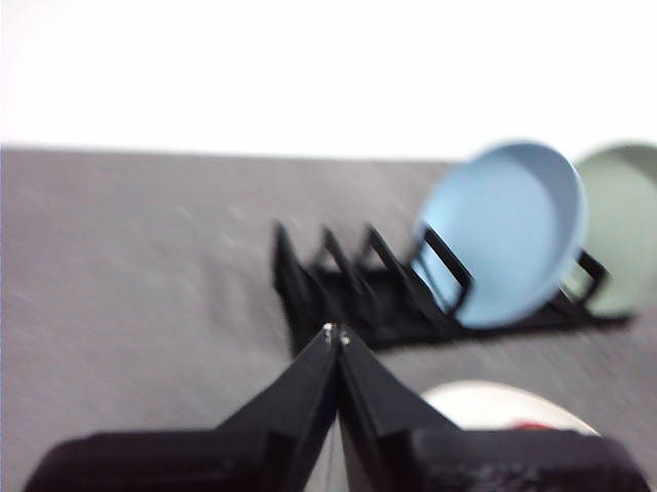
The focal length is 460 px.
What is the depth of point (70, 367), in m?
0.39
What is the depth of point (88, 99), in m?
0.70
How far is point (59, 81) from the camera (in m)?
0.68
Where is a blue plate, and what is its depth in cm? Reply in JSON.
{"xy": [507, 210], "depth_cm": 49.8}
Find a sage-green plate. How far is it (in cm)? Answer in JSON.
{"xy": [619, 174], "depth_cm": 55.1}
